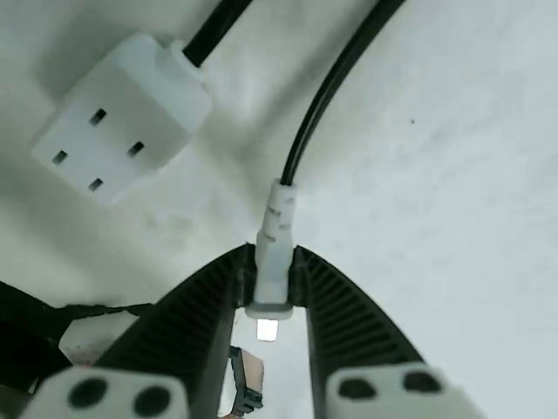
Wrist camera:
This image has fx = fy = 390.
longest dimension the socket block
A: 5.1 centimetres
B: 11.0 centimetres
A
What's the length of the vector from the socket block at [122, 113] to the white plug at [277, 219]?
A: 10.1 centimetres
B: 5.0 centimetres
B
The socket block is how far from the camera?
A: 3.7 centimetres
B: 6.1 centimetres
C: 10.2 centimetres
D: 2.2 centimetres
C
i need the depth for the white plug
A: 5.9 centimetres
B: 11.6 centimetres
B
